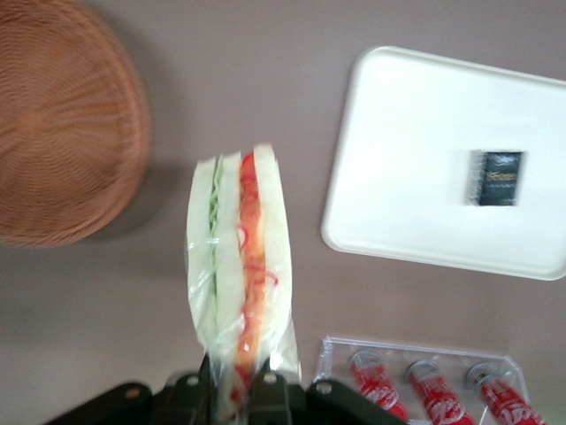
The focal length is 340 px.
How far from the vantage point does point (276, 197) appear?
0.16 metres

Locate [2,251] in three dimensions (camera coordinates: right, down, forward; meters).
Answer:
(-0.398, 0.049, 0.480)

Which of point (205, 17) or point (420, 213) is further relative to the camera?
point (420, 213)

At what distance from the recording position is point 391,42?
41.9 centimetres

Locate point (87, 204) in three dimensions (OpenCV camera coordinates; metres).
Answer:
(-0.253, -0.015, 0.438)

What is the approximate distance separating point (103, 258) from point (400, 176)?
0.43 m

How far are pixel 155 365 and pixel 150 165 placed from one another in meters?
0.32

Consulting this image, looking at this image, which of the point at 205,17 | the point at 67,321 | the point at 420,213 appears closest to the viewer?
the point at 205,17

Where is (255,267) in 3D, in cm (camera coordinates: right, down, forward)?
(-1.3, 2.1, 14.3)

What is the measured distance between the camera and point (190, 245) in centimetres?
15.0

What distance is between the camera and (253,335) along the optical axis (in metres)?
0.13

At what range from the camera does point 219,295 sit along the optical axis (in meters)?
0.14

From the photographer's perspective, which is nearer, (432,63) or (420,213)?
(432,63)

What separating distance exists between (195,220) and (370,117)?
1.145 ft

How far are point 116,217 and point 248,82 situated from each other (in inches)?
10.02

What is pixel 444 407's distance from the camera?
0.47 meters

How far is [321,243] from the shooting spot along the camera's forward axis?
1.608 feet

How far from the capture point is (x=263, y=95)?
43.2 centimetres

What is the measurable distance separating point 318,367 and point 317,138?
35.9 cm

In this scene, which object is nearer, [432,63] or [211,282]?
[211,282]

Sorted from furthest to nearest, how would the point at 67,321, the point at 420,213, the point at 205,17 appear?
1. the point at 67,321
2. the point at 420,213
3. the point at 205,17

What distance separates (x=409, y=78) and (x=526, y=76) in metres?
0.15

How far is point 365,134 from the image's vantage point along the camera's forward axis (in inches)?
17.57
